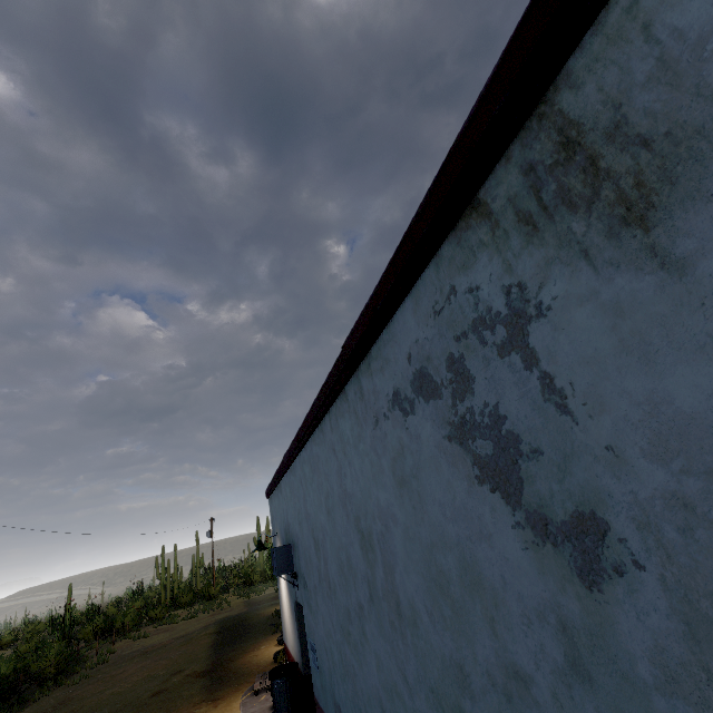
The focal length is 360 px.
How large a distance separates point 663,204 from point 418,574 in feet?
8.47

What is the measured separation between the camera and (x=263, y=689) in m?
9.59

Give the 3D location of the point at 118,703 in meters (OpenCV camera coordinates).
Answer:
(-7.48, 10.91, 11.21)

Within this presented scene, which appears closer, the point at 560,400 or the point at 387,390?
the point at 560,400

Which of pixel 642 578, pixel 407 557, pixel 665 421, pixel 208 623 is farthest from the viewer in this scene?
pixel 208 623

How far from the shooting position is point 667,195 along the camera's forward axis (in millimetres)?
1036

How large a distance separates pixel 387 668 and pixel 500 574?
2.33 metres

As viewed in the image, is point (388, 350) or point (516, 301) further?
point (388, 350)

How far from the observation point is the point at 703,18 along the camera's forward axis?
939 mm

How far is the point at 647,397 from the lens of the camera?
112 centimetres

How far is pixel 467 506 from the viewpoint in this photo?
6.56 feet

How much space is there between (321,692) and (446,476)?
635 centimetres

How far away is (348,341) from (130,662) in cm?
2284

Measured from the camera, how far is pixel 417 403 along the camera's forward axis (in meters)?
2.45

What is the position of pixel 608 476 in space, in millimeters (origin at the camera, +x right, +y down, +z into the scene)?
(883, 419, 1247)

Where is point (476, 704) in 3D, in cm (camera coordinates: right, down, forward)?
(68, 199, 204)

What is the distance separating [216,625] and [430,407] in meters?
24.2

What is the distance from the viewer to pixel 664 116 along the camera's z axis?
3.38 feet

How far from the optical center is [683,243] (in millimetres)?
1009

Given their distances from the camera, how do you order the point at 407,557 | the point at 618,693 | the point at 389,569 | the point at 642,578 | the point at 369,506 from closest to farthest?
the point at 642,578 → the point at 618,693 → the point at 407,557 → the point at 389,569 → the point at 369,506

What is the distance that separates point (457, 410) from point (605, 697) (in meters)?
1.24

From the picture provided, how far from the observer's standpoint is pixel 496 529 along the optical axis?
5.89 feet
